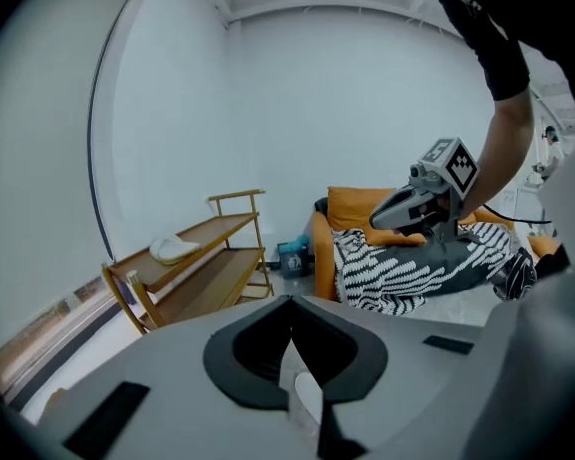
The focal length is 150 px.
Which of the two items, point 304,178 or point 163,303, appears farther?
point 304,178

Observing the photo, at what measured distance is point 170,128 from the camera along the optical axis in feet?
1.760

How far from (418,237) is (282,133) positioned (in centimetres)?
125.7

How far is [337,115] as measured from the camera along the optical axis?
3.378 feet

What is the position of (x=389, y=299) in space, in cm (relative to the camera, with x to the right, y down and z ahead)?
(61.6, 43.2, 77.4)

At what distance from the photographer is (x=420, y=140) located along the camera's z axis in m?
0.969

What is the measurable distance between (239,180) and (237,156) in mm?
224

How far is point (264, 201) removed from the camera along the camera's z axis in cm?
132.9

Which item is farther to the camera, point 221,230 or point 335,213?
point 335,213

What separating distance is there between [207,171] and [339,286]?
1.026 metres

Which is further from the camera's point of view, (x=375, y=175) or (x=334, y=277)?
(x=375, y=175)

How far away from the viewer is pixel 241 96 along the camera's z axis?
102.8 cm

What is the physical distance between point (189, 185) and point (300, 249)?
0.904 meters

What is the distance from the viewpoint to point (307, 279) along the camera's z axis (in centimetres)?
127.9

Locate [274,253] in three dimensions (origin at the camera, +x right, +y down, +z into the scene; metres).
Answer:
(-0.128, 0.231, 1.468)

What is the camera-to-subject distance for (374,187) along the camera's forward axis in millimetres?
1184

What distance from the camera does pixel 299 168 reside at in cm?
121.7

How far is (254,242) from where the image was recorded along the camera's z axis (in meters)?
1.392

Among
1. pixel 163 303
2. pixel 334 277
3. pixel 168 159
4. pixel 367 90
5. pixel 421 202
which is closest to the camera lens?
pixel 421 202

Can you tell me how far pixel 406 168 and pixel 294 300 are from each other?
5.119 feet

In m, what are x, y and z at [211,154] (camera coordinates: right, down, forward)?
(-0.503, -0.492, 0.870)

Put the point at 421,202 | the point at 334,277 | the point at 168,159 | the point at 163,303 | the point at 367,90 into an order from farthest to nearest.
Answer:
the point at 367,90 → the point at 334,277 → the point at 168,159 → the point at 163,303 → the point at 421,202

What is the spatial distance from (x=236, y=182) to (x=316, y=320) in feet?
4.167
